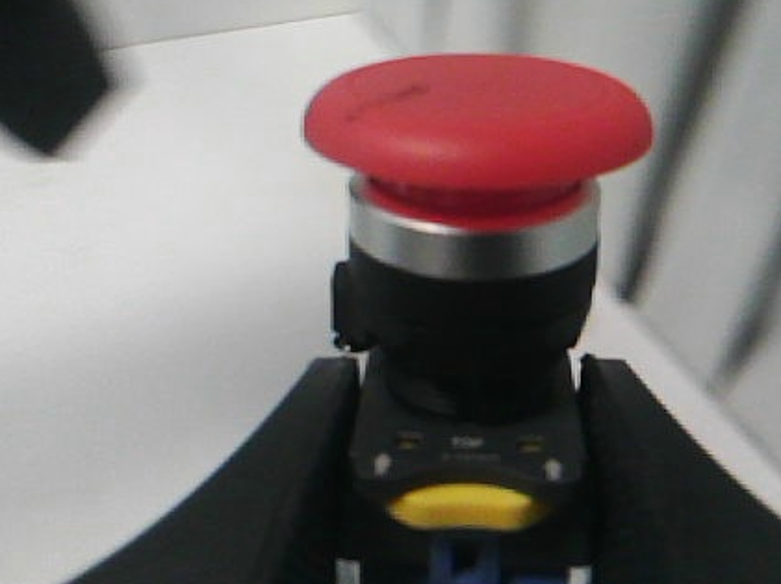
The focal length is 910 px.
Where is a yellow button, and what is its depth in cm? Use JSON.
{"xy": [453, 505], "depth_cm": 8.7}
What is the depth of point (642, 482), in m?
0.082
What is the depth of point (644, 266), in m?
0.664
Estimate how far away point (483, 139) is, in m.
0.087
